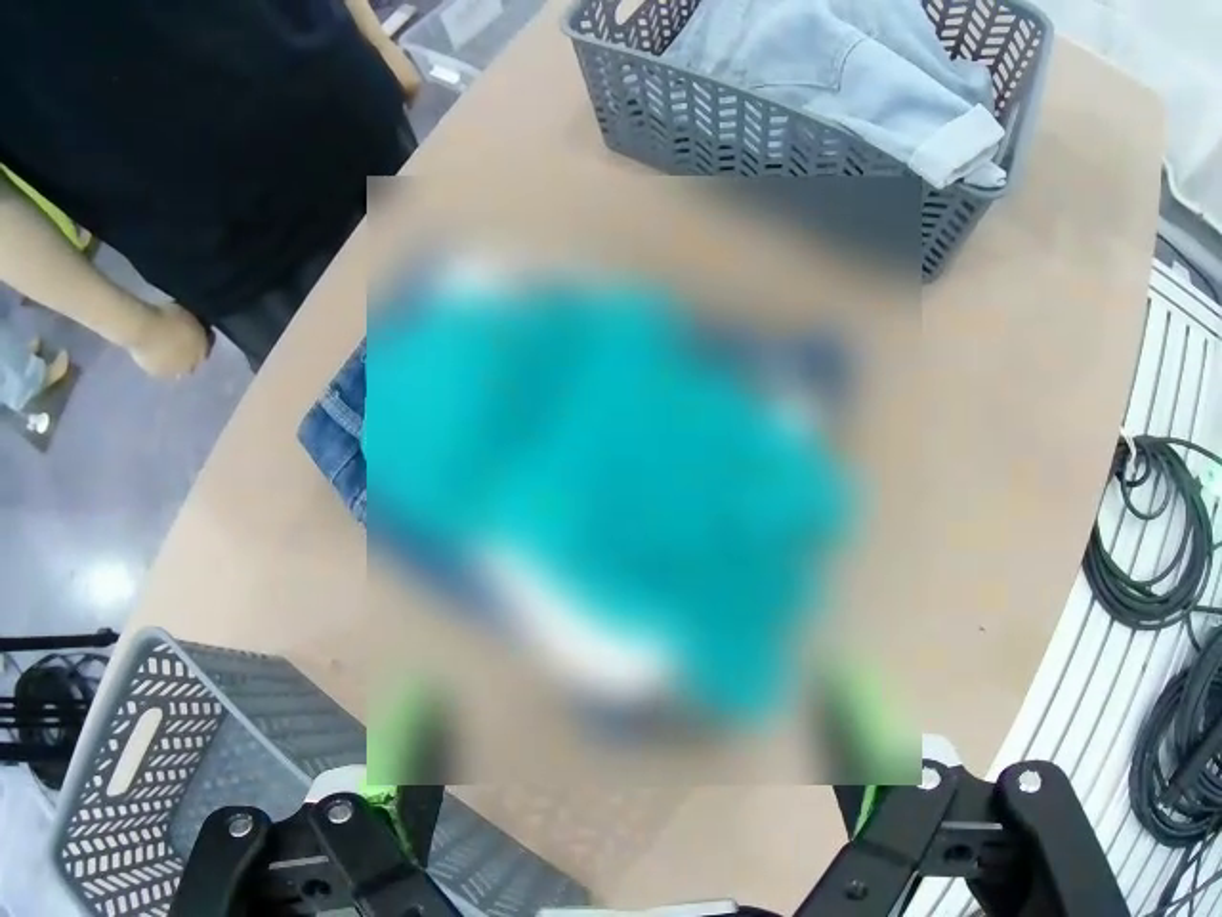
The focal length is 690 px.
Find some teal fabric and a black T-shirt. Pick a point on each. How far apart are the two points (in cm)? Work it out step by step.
Teal fabric: pixel (558, 421), depth: about 9.6 cm
Black T-shirt: pixel (210, 134), depth: about 47.0 cm
Gap across the image: about 42.8 cm
Depth gap = 47.0 - 9.6 = 37.4 cm
Distance = sqrt(gap across the image^2 + depth gap^2) = sqrt(42.8^2 + 37.4^2) = 56.8 cm
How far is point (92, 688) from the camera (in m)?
1.326
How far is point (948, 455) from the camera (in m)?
0.413
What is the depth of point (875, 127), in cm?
32.4
